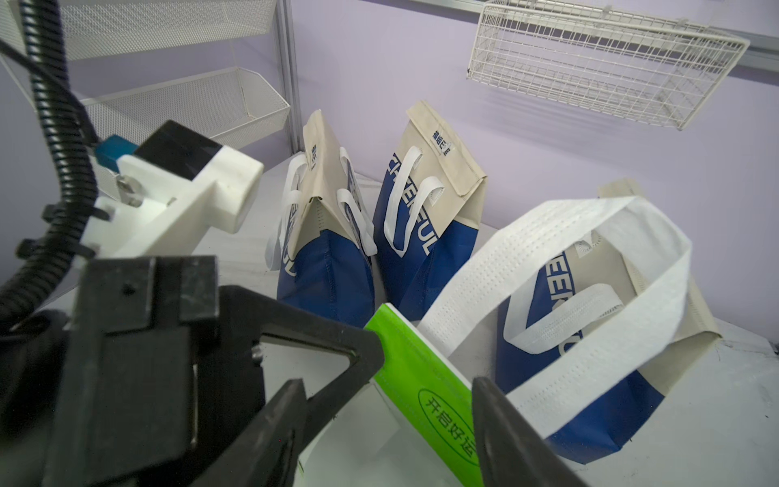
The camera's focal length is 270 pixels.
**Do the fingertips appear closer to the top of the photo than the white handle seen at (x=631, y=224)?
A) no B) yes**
A)

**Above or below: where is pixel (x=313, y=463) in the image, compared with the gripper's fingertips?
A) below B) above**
A)

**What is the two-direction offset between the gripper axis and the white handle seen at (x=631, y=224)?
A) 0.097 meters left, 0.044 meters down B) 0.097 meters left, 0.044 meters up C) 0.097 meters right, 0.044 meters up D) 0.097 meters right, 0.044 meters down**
C)

